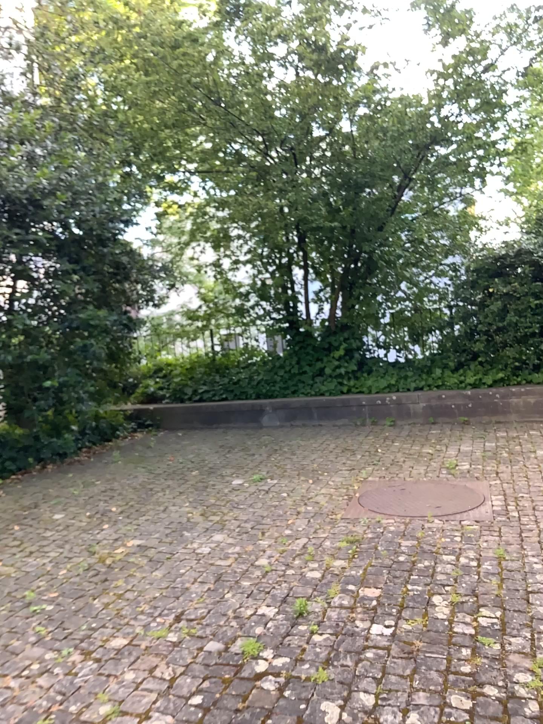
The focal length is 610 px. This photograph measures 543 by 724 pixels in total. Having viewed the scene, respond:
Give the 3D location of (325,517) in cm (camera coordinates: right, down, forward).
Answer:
(35, 104, 388)

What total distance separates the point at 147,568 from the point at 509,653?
1.83 m

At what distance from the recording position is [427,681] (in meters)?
2.08

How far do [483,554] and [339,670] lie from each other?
1239mm

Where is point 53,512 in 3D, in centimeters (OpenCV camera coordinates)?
(-155, 113, 434)

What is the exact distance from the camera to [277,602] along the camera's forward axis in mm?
2736

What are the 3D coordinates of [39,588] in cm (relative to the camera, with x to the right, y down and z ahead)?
(-116, 117, 304)

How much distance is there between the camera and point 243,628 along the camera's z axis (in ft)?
8.30

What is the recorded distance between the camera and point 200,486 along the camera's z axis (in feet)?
15.9

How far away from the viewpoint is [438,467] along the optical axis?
488 centimetres

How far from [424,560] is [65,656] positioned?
1729 millimetres

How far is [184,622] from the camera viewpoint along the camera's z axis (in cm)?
261

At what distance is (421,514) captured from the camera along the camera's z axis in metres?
3.76

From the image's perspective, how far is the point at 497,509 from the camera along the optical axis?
372 cm

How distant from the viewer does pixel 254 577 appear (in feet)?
9.96
